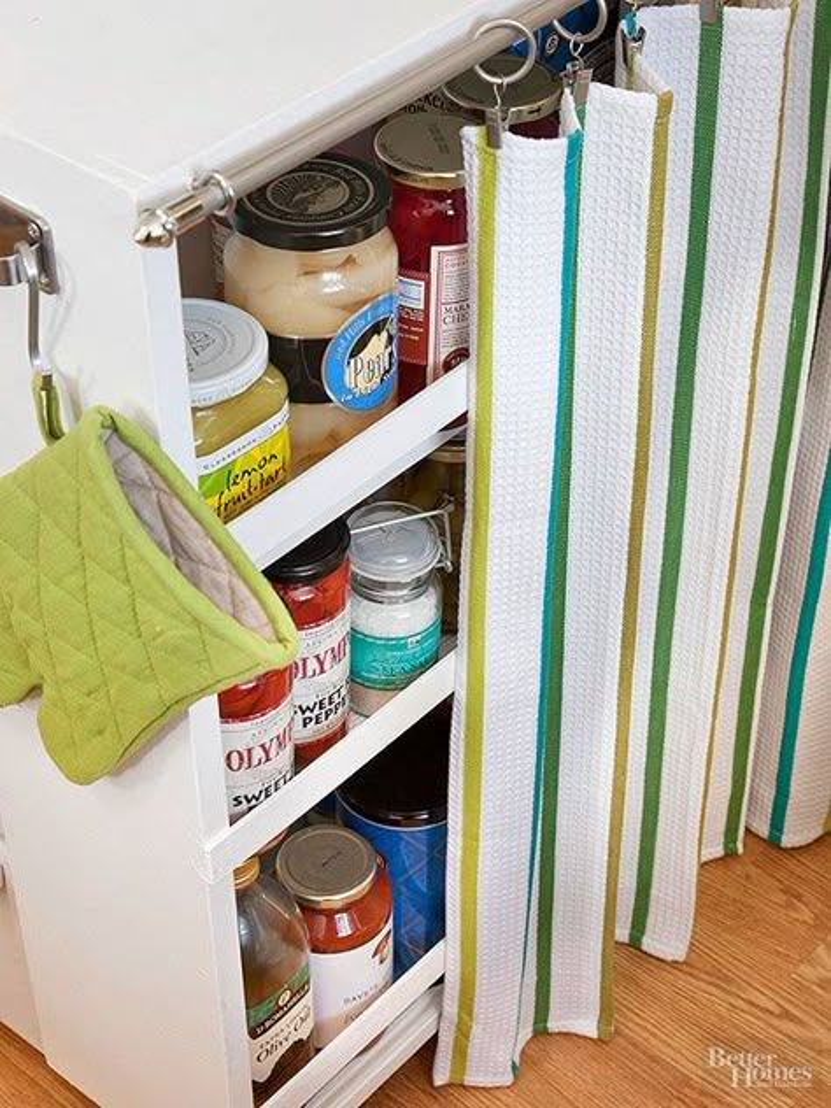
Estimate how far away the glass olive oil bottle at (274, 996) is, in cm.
128.6
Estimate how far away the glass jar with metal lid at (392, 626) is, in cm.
123.4
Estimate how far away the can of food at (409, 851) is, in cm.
142.0
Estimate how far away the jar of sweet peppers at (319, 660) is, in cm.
115.3
